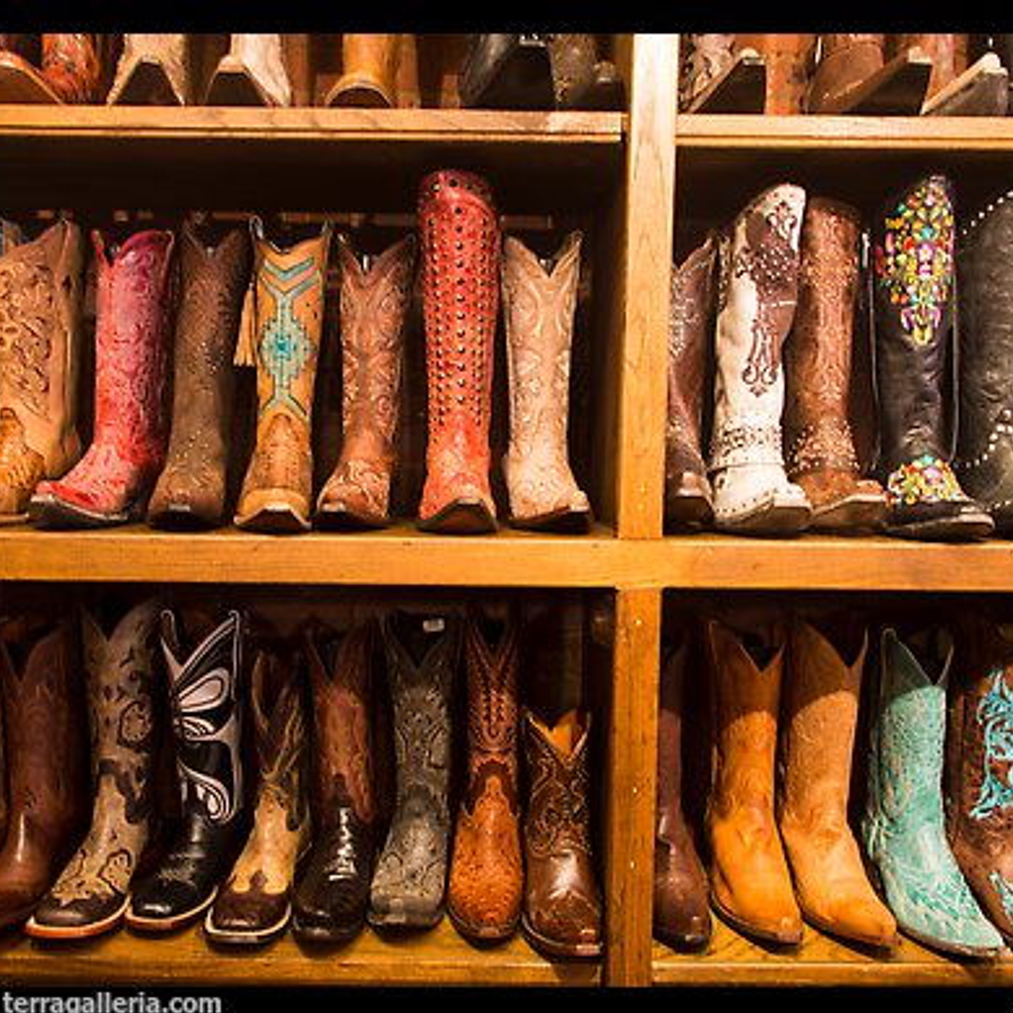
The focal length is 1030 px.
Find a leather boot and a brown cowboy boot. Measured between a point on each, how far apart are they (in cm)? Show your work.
Leather boot: pixel (918, 364), depth ≈ 108.8 cm
Brown cowboy boot: pixel (489, 785), depth ≈ 110.5 cm
Offset across the image ≈ 64.0 cm
Depth offset = 110.5 - 108.8 = 1.7 cm
Straight-line distance = sqrt(offset across the image^2 + depth offset^2) = sqrt(64.0^2 + 1.7^2) = 64.0 cm
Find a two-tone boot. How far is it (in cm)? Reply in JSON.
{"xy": [112, 775], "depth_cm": 110.8}
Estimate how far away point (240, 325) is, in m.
1.134
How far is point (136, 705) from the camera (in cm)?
111.4
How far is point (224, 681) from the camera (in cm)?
109.1
